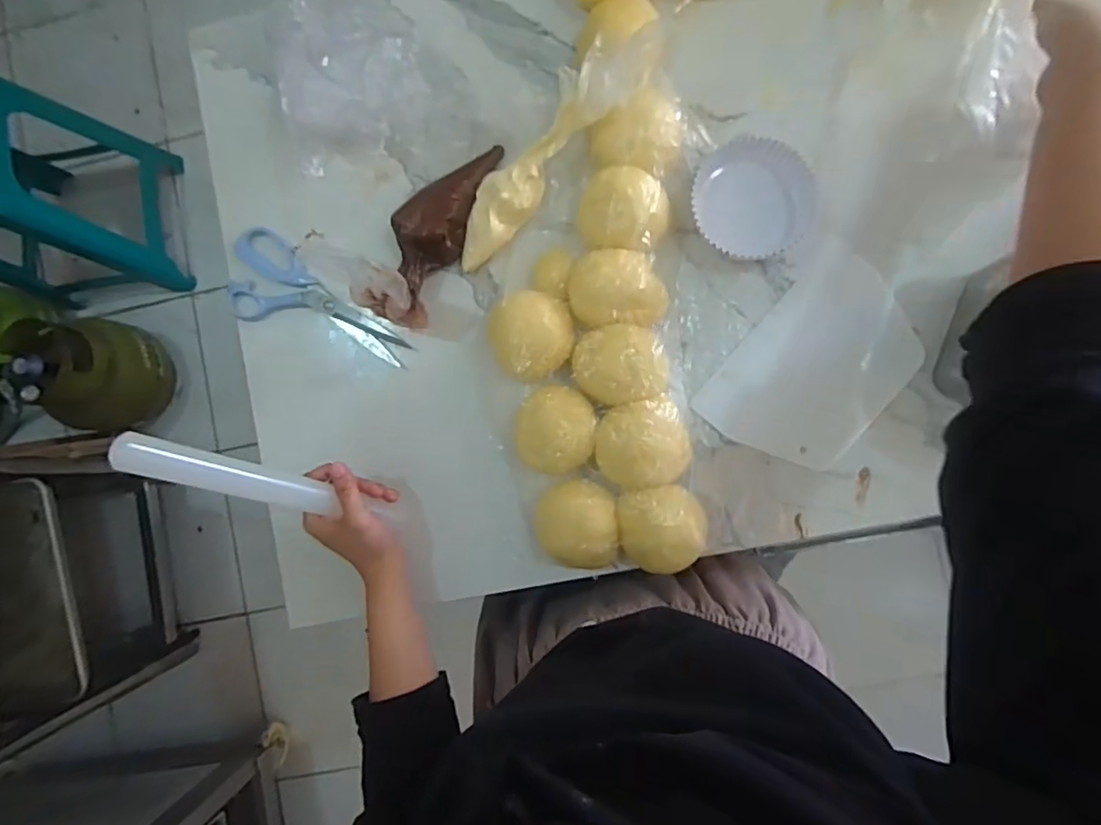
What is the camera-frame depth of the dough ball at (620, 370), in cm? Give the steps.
Opposite edges: (571, 365), (669, 365)
True span parallel to the image plane ≈ 8.5 cm
Span in pixels = 669 − 571 = 98 px
Focal length ≈ 570 px
Distance = focal length × true span / span in pixels = 570 × 8.5 / 98 = 49.4 cm
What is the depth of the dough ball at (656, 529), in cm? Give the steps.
Opposite edges: (618, 529), (707, 529)
True span parallel to the image plane ≈ 7.8 cm
Span in pixels = 707 − 618 = 89 px
Distance = focal length × true span / span in pixels = 570 × 7.8 / 89 = 50.0 cm
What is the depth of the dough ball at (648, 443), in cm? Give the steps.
Opposite edges: (594, 443), (691, 443)
True span parallel to the image plane ≈ 8.4 cm
Span in pixels = 691 − 594 = 97 px
Distance = focal length × true span / span in pixels = 570 × 8.4 / 97 = 49.4 cm
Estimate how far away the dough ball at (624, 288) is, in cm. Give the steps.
Opposite edges: (566, 292), (667, 293)
True span parallel to the image plane ≈ 8.8 cm
Span in pixels = √((667 − 566)² + (293 − 292)²) = 101 px
Distance = focal length × true span / span in pixels = 570 × 8.8 / 101 = 49.7 cm
